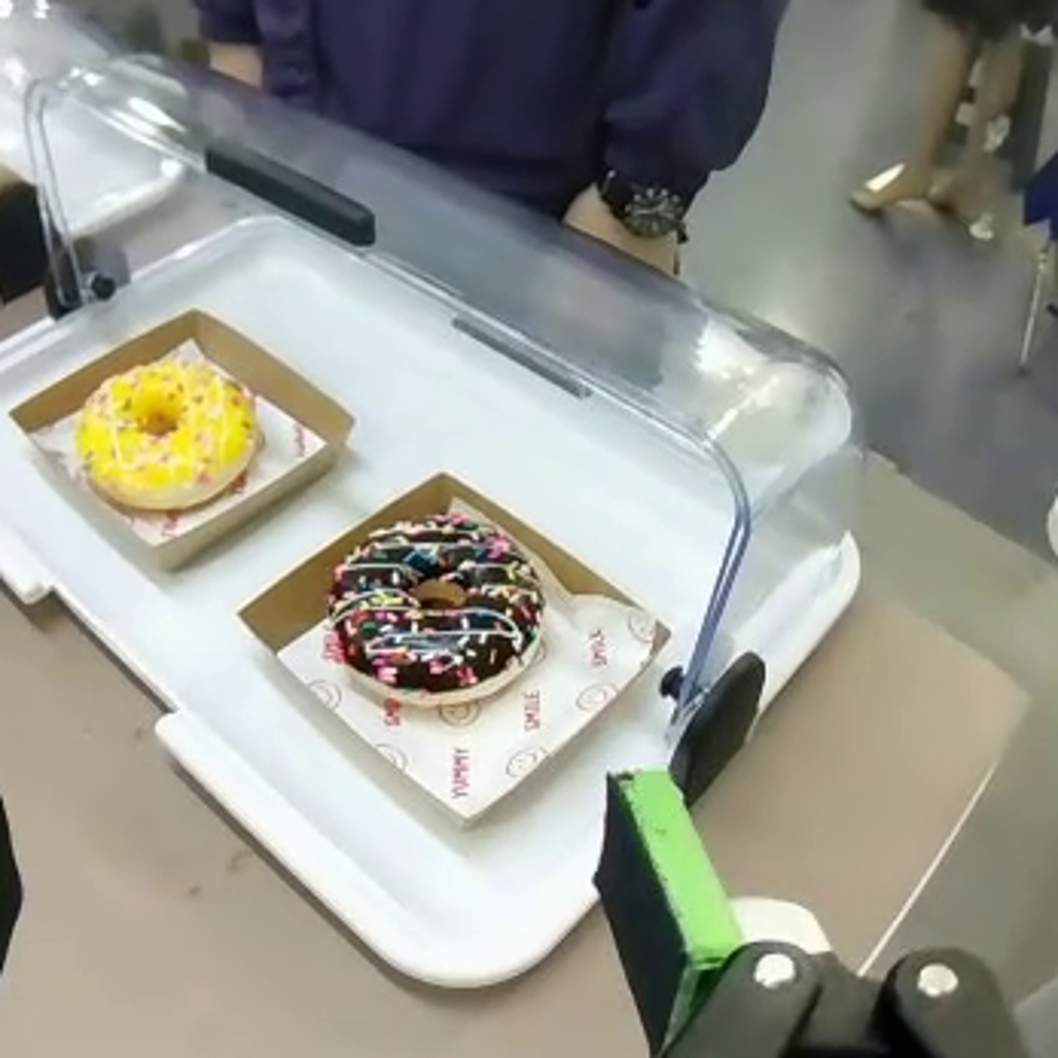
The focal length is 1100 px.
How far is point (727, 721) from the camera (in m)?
0.411
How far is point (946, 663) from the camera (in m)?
0.477
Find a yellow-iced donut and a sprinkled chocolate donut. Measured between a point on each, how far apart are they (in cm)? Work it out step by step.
Yellow-iced donut: at (169, 431), depth ≈ 57.8 cm
Sprinkled chocolate donut: at (440, 602), depth ≈ 47.9 cm
Offset across the image ≈ 15.8 cm
Depth offset = 57.8 − 47.9 = 9.9 cm
Straight-line distance = √(offset across the image² + depth offset²) = √(15.8² + 9.9²) = 18.6 cm
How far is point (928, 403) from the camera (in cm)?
196.1
